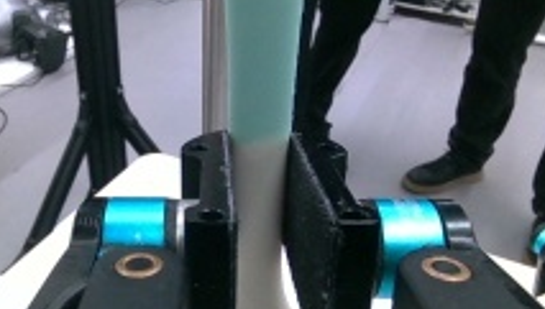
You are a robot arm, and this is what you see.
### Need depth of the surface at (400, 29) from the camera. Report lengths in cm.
299.4

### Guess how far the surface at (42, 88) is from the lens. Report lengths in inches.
83.6

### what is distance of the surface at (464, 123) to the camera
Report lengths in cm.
167.7

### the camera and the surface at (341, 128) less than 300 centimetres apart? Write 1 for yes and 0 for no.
1

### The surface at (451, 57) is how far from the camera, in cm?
269.0

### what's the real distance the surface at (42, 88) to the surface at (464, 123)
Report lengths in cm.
154.1

